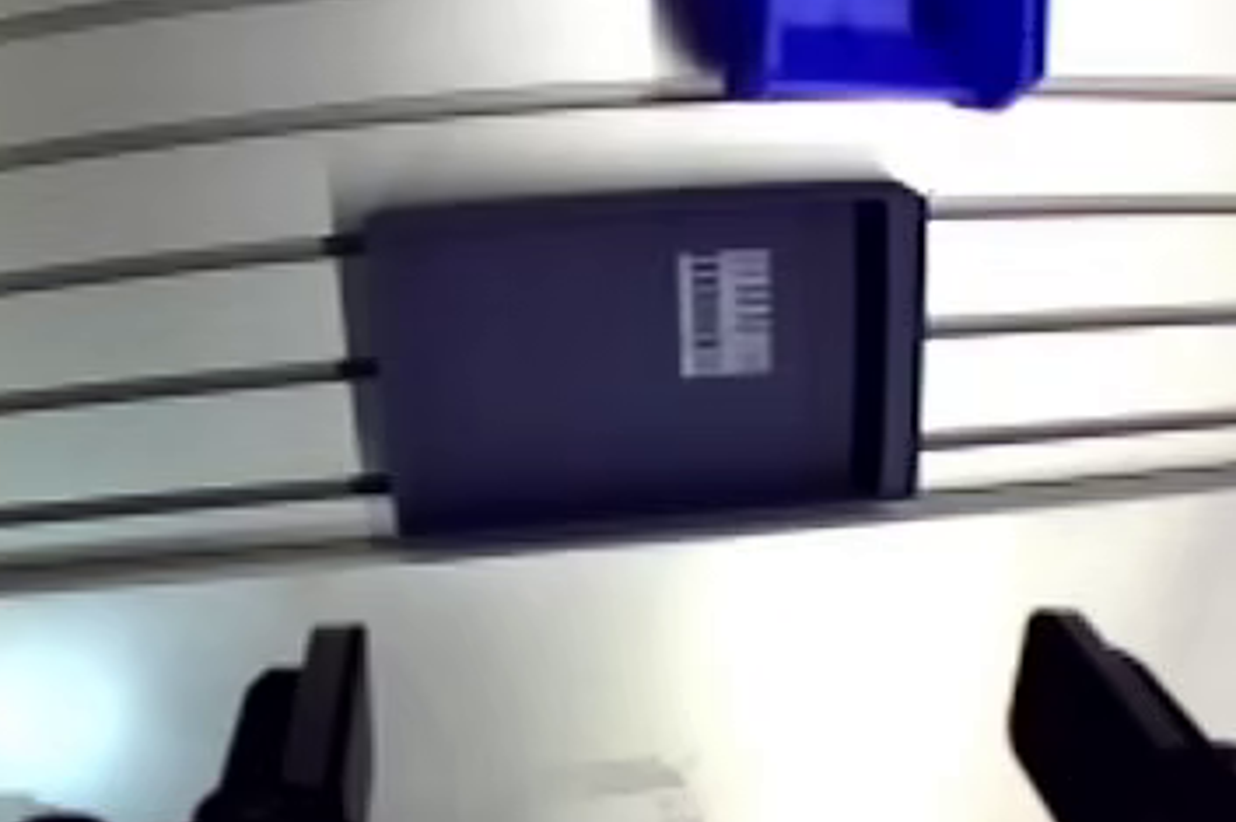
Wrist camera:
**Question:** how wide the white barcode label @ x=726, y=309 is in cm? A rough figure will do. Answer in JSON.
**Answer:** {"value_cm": 4}

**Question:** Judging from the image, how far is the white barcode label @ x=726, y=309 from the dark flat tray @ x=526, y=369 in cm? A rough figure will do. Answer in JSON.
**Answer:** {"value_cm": 8}

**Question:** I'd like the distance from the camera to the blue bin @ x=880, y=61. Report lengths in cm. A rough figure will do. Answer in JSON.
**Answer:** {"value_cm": 46}

